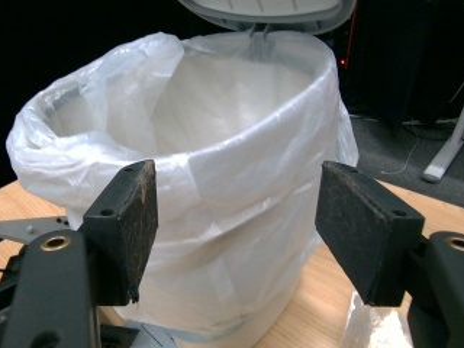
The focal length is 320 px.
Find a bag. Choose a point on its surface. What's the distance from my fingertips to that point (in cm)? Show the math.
Where the fingertips would meet: pixel (237, 192), depth ≈ 11.2 cm
Bag: pixel (218, 105), depth ≈ 33.2 cm
Forward = object depth − fingertip depth = 33.2 − 11.2 = 22.0 cm
Right of the fingertips ≈ -0.3 cm
Down from the fingertips ≈ -7.9 cm
Straight-line distance = √(forward² + right² + down²) = √(22.0² + (-0.3)² + (-7.9)²) = 23.4 cm
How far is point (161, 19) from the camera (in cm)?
104.8
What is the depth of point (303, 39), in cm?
25.2
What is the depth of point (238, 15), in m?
0.284
